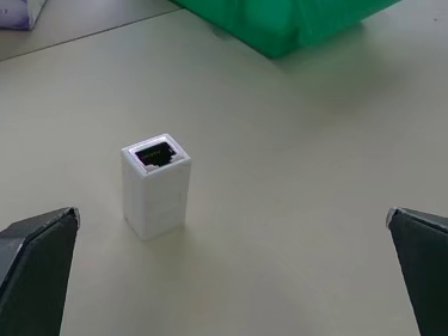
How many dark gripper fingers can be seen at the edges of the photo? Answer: Two
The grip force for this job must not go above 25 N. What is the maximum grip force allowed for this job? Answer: 25 N
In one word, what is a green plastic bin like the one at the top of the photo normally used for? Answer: Storage
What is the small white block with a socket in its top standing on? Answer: A pale tabletop
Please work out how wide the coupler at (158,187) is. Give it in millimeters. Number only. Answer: 25
